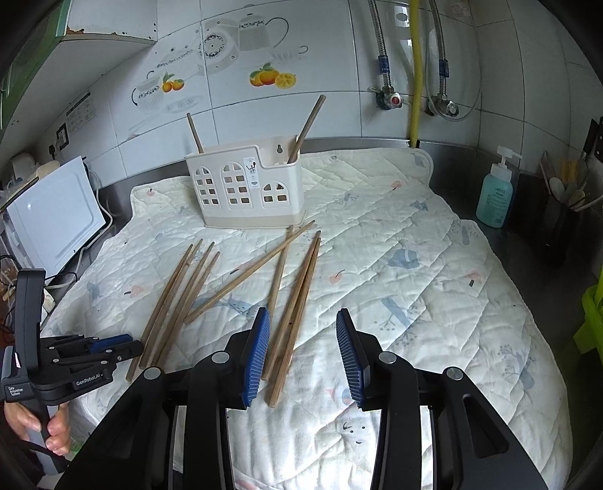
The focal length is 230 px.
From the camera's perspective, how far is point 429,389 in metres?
0.062

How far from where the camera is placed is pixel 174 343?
0.217m

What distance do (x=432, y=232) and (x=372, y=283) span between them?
0.159 metres

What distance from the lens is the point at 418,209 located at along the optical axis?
1.303 feet

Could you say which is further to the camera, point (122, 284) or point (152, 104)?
point (152, 104)

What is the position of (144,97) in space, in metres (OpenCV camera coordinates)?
(-0.404, -0.411, 0.388)

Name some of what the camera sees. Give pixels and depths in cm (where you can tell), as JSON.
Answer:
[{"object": "holder", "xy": [247, 192], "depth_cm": 35.5}, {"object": "teal soap bottle", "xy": [496, 196], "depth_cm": 31.3}, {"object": "white board", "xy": [53, 222]}]

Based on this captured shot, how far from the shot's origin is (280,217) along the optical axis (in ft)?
1.235

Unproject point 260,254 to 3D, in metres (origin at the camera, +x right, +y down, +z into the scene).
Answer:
(-0.057, -0.003, 0.331)

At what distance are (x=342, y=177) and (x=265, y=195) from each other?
21.0cm

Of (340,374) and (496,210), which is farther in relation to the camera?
(496,210)

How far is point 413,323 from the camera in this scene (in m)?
0.208

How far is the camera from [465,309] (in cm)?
20.8

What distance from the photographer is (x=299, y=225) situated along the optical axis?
1.255 ft

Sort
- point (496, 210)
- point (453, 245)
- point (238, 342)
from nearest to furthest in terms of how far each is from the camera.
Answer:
point (238, 342)
point (453, 245)
point (496, 210)

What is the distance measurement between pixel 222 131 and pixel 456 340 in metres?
0.579

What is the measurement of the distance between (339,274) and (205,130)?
0.462m

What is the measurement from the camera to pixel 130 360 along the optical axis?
0.195m
